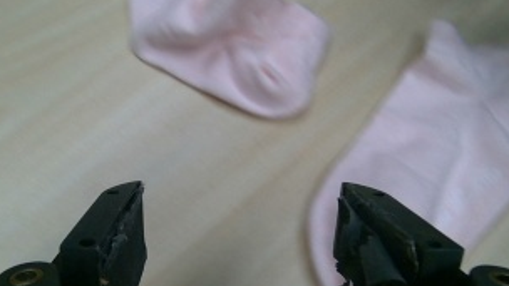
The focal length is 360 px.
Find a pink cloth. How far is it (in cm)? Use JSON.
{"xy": [236, 40], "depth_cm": 18.4}
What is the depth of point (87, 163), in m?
0.162
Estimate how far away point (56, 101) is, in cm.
17.1
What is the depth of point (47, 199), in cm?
15.5
